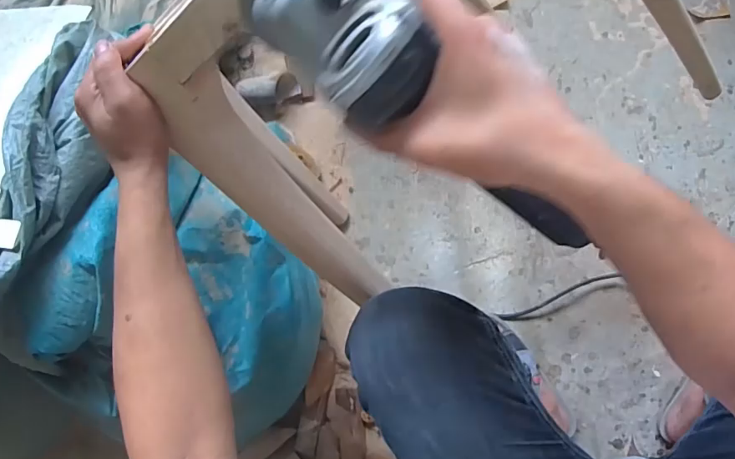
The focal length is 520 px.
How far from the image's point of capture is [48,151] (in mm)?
492

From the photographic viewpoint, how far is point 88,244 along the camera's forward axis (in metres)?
0.51

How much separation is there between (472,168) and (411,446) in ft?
0.90

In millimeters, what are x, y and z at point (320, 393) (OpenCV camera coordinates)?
(-82, 268, 812)

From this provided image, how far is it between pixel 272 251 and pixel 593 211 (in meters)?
0.42

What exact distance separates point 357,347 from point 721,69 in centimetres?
89.2

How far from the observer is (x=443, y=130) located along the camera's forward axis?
0.826 feet

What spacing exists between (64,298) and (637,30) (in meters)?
1.05

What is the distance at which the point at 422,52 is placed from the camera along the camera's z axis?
0.24m

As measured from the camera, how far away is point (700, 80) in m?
0.48

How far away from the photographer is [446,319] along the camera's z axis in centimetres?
39.9

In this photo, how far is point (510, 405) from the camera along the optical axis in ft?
1.38

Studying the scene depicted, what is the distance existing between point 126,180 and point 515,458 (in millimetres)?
405

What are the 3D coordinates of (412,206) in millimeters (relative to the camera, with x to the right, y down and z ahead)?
(79, -39, 895)

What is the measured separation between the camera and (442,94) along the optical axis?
0.25 metres

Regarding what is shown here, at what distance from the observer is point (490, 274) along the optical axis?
831 millimetres

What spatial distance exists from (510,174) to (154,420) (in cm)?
27.8

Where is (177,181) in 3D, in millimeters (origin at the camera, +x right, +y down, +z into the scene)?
(-241, -57, 616)
